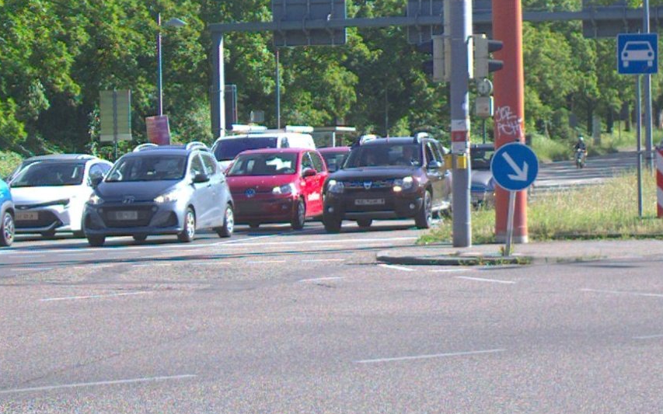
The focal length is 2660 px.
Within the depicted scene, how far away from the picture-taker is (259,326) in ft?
68.7

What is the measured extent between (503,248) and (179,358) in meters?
14.6

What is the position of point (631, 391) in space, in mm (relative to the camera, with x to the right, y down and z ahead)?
(1748, 1073, 15650)

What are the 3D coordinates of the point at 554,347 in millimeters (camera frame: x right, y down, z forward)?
(1572, 983, 18876)

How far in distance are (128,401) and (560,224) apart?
2403 cm

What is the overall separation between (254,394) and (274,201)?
3196cm

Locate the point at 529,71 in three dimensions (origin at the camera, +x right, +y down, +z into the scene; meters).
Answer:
(2.78, -1.90, 37.53)

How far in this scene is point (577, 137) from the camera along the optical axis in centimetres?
3296

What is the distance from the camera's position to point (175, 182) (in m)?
41.5

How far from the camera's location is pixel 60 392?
15610 mm

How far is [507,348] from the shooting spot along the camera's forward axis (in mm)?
18865

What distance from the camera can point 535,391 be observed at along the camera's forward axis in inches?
617

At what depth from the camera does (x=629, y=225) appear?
127 ft

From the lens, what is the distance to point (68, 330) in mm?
20661

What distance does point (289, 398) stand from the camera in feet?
50.0

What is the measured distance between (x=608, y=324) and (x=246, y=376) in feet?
17.8

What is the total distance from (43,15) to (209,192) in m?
32.3
